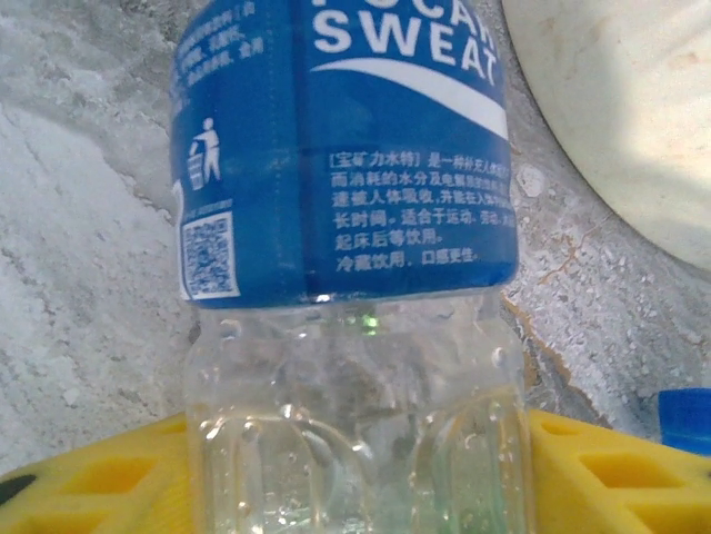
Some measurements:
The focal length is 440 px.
> Estimate the true distance between the blue-labelled bottle located at (344, 167) and the spot at pixel (239, 402). I need it in millimeters.
40
> Between the spot at pixel (459, 31) and the spot at pixel (194, 323), how far is it (millimeters)?
85
> the depth at the blue-labelled bottle located at (344, 167) (millimeters)?
62
